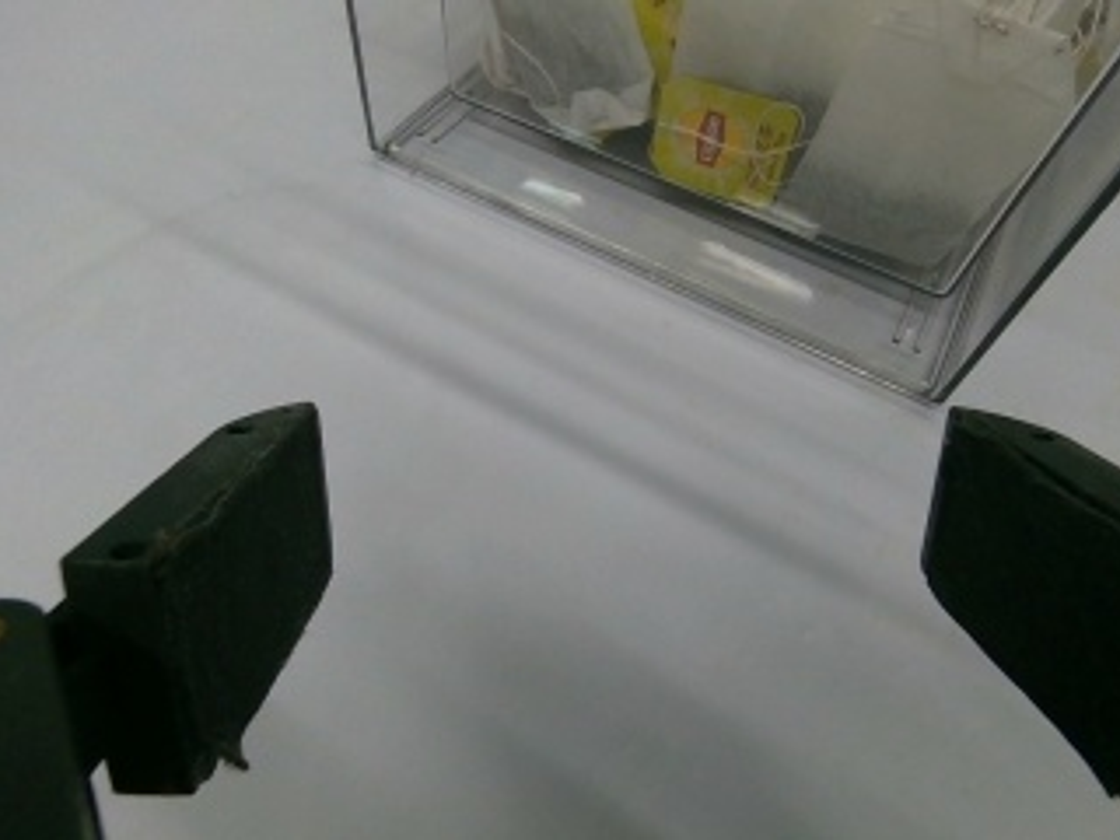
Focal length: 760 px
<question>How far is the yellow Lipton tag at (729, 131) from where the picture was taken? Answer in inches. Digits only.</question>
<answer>6.8</answer>
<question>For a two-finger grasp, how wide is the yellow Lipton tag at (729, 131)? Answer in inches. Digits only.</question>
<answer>1.2</answer>
